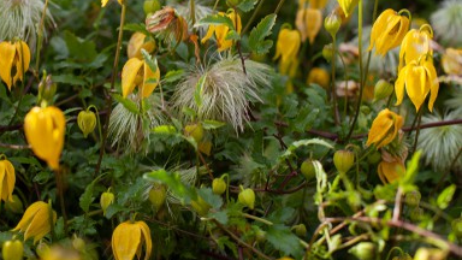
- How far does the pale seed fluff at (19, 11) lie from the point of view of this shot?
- 91.1 cm
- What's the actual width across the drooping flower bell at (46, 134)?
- 2.3 cm
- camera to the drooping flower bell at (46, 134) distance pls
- 66.8 cm
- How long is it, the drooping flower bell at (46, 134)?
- 3.6 cm
